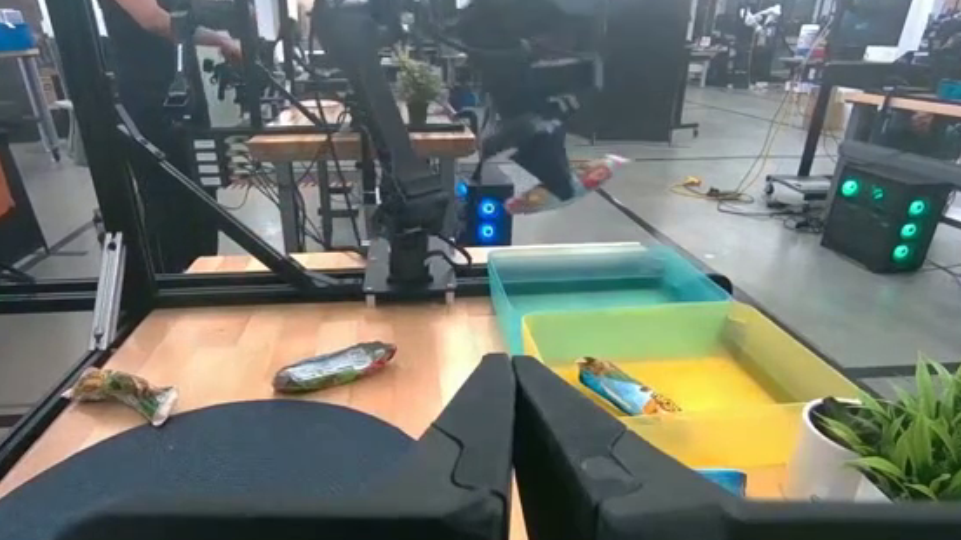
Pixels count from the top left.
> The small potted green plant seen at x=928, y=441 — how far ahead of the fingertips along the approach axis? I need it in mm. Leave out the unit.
173
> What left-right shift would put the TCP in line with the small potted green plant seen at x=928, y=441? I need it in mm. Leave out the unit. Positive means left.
-263
